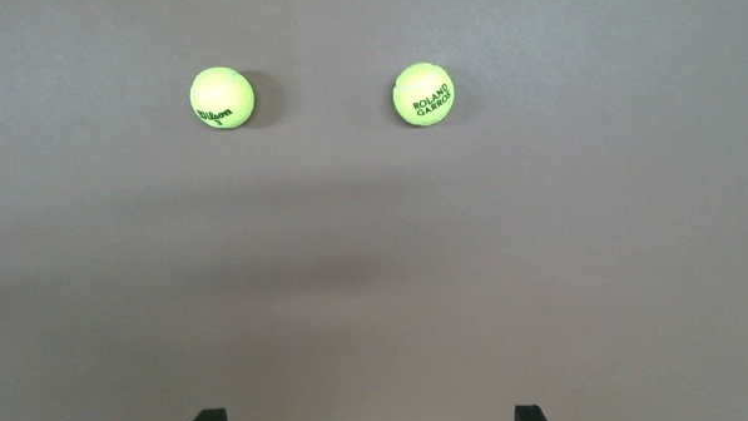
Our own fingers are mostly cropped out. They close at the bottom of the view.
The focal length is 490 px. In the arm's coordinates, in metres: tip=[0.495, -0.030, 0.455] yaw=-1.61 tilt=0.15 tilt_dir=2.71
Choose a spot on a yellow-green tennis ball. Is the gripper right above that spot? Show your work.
Yellow-green tennis ball: pixel (424, 85)
Going straight down, the gripper lands at: (412, 192)
Offset right in the picture ≈ 0.016 m
Offset up in the picture ≈ 0.126 m
Picture right, in the arm's axes = (cos(yaw), sin(yaw)) = (cos(-1.61), sin(-1.61)) = (-0.039, -0.999)
Picture up, in the arm's axes = (-sin(yaw), cos(yaw)) = (0.999, -0.039)
Move = offset right × picture right + offset up × picture up = 0.016 × (-0.039, -0.999) + 0.126 × (0.999, -0.039) = (0.125, -0.021) m
Goal = tip + move = (0.495, -0.030) + (0.125, -0.021) = (0.620, -0.051) m
Length of the move = √(0.125² + (-0.021)²) = 0.127 m
Lined up (within 0.02 m)? 0.127 ≥ 0.02, so no
